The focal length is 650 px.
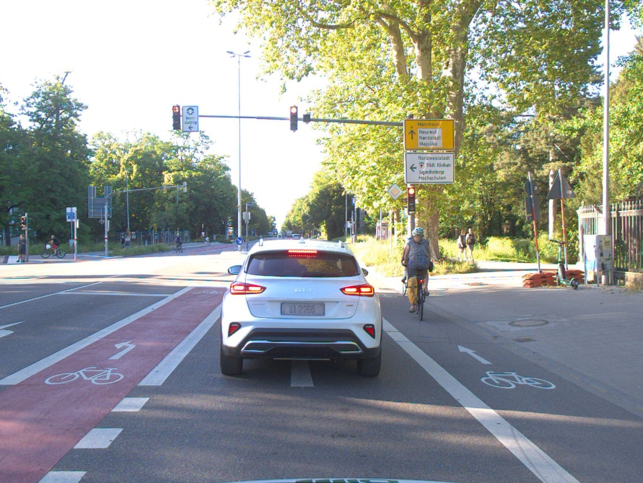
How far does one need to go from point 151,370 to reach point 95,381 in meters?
0.78

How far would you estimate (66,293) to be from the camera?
17077 millimetres

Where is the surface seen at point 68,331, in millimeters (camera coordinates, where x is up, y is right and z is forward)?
(-1408, -4183, 10686)

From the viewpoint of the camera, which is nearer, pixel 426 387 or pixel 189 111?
pixel 426 387

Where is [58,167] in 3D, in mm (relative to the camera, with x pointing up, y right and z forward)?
(7134, -26807, 65640)

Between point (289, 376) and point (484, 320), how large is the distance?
21.5ft

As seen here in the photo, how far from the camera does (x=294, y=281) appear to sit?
6728 millimetres

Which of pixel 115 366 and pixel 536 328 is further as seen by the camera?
pixel 536 328

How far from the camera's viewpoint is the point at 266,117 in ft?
75.9

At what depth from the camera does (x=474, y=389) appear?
22.8 feet

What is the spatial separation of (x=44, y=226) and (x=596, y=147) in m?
53.8

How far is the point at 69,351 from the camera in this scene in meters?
8.69

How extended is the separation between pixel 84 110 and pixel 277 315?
61817mm

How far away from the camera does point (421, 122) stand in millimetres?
22934

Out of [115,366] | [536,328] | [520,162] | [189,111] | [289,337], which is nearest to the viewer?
[289,337]

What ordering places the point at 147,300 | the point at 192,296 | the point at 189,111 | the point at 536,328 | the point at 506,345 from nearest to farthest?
1. the point at 506,345
2. the point at 536,328
3. the point at 147,300
4. the point at 192,296
5. the point at 189,111

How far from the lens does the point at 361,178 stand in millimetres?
25813

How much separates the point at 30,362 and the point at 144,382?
6.60 ft

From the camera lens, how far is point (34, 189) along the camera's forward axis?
62472 mm

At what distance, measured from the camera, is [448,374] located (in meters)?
7.52

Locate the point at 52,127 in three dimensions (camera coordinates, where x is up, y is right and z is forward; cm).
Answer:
(1038, -2575, 6172)

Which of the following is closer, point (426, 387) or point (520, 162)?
point (426, 387)

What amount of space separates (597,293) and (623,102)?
6080mm
